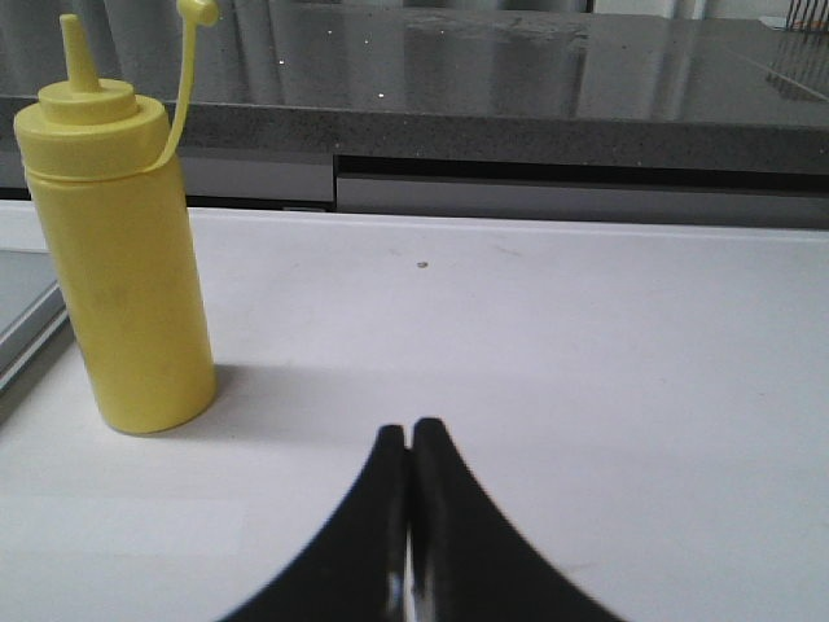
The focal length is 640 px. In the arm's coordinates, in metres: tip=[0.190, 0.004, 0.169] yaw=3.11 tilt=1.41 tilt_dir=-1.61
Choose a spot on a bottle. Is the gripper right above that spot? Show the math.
Bottle: pixel (96, 141)
Going straight down, the gripper lands: below the image
Offset right in the image ≈ -0.128 m
Offset up in the image ≈ 0.166 m
Image right, in the arm's axes = (cos(yaw), sin(yaw)) = (cos(3.11), sin(3.11)) = (-1.000, 0.032)
Image up, in the arm's axes = (-sin(yaw), cos(yaw)) = (-0.032, -1.000)
Move = offset right * image right + offset up * image up = -0.128 * (-1.000, 0.032) + 0.166 * (-0.032, -1.000) = (0.123, -0.170) m
New position = tip + move = (0.190, 0.004) + (0.123, -0.170) = (0.313, -0.166) m
Distance to move = sqrt(0.123^2 + (-0.170)^2) = 0.210 m
Lined up (within 0.02 m)? 0.210 >= 0.02, so no
